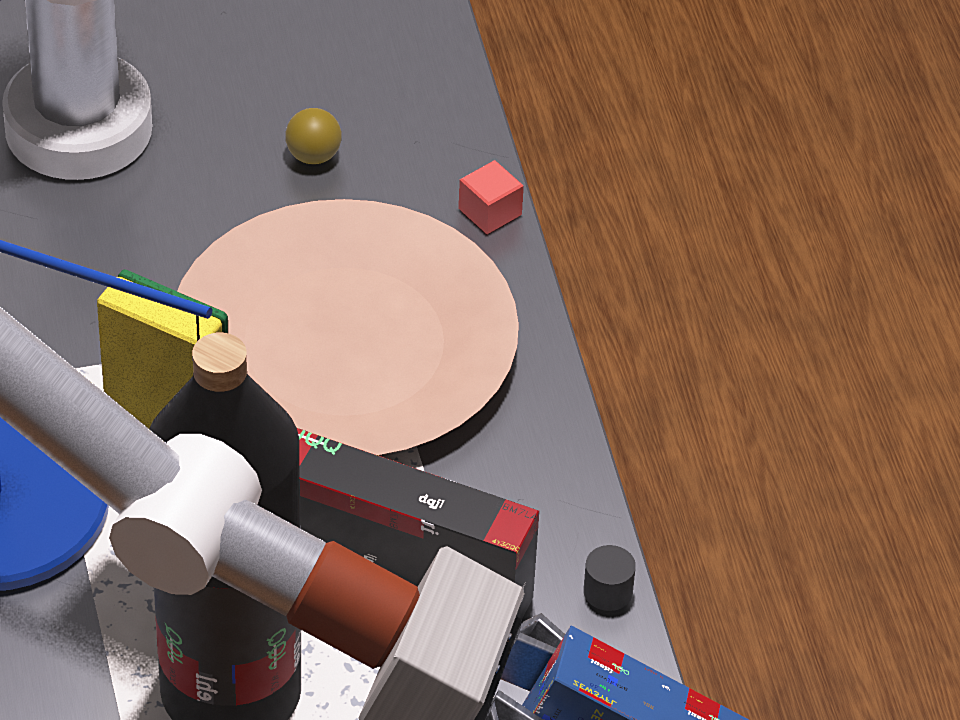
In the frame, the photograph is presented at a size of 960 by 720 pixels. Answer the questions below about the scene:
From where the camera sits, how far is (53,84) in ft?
7.91

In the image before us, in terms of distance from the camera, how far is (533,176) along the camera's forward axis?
3438mm

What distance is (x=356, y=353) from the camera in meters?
2.35

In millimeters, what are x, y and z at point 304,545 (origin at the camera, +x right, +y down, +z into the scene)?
(-89, 95, 1771)

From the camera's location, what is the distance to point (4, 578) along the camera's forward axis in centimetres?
219.6

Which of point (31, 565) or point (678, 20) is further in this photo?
point (678, 20)

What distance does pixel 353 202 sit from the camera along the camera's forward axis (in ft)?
7.93

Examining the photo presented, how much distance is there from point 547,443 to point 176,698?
1.086 feet

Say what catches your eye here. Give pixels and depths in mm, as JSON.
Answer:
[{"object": "cap", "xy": [609, 577], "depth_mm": 2195}, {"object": "plate", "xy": [363, 318], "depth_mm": 2366}]

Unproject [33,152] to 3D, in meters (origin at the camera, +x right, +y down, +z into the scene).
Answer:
(-0.313, -0.145, 2.437)

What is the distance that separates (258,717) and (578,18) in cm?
159.8

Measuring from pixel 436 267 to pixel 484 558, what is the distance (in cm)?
31.2

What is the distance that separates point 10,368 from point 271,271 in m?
0.65

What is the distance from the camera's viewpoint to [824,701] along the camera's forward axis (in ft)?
9.91

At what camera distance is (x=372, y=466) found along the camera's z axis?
2.17m

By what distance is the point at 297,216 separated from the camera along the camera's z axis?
94.84 inches

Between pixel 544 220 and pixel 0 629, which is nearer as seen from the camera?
pixel 0 629

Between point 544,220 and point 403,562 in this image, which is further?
point 544,220
